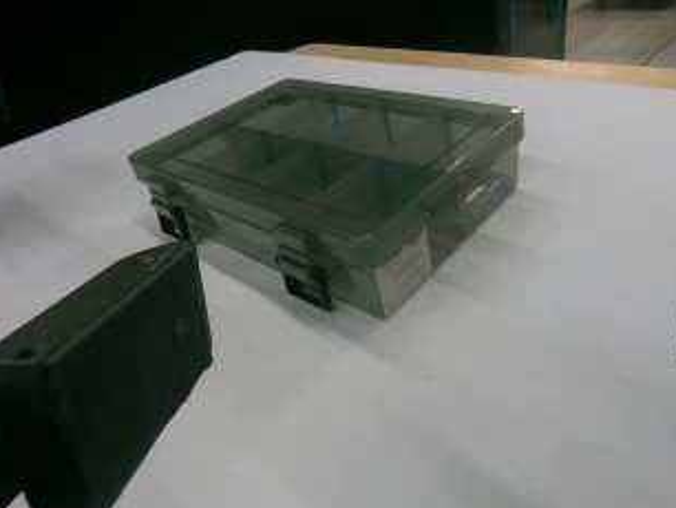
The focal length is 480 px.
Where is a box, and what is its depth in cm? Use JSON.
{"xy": [314, 171], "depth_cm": 27.8}
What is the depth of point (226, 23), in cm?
96.2
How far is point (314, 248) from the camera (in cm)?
20.4
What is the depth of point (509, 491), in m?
0.148
